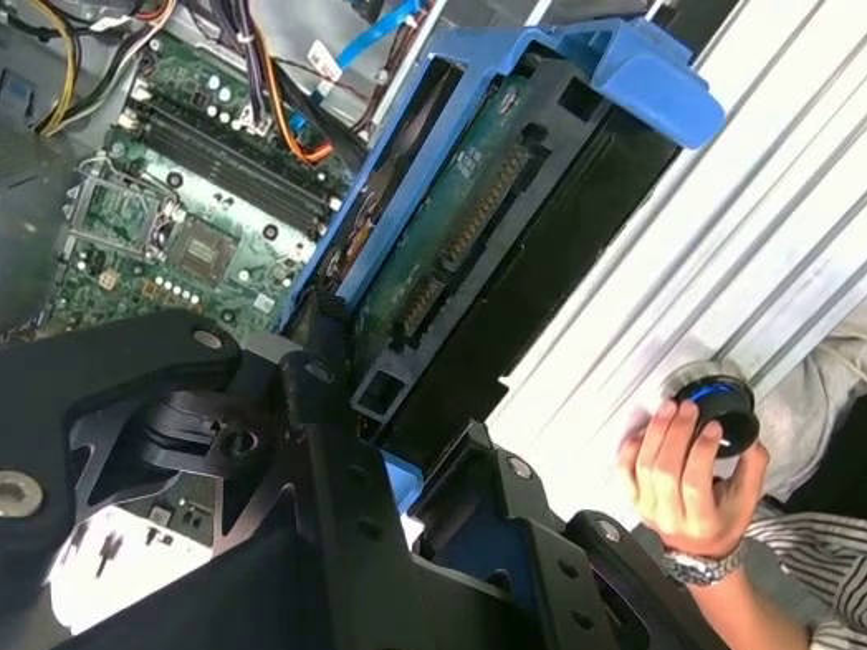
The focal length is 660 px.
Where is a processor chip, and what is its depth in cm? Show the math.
Pixel: (204, 248)
Endpoints: (177, 237), (227, 264)
Apparent size = sqrt((227 - 177)^2 + (264 - 237)^2) = 57 px
Actual size ≈ 4.0 cm
Depth = focal length * actual size / apparent size = 660 * 4.0 / 57 = 46.3 cm
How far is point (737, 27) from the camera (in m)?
0.411
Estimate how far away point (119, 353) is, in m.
0.094
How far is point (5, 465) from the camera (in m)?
0.069
